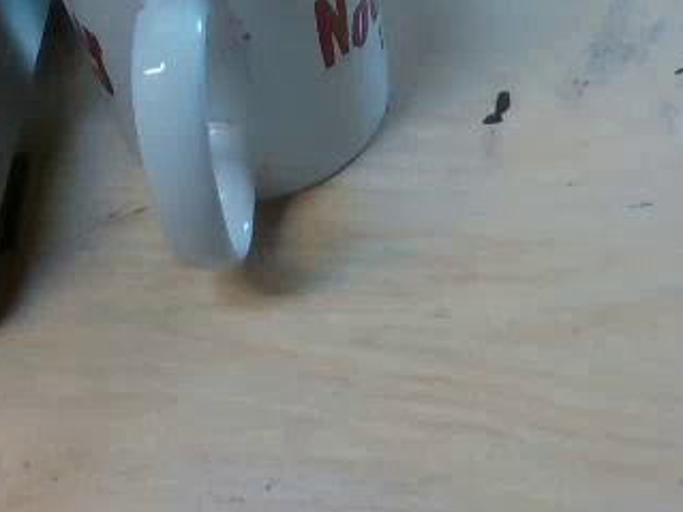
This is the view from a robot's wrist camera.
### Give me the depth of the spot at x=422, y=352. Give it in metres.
around 0.327 m

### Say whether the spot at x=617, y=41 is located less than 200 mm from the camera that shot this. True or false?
false

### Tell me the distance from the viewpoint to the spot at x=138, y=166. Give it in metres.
around 0.377 m

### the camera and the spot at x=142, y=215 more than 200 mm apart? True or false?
true

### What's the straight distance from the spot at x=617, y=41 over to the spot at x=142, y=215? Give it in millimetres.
around 146 mm

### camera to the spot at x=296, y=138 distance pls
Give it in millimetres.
around 346 mm

